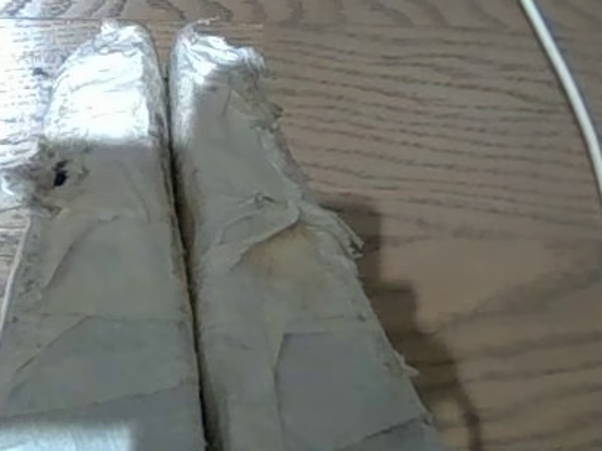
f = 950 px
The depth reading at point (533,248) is 0.65 m.
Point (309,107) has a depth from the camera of 0.61 m.
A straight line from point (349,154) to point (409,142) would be 0.04 m long.
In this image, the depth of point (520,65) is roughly 0.64 m.
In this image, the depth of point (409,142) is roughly 0.63 m.
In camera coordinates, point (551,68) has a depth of 0.64 m.
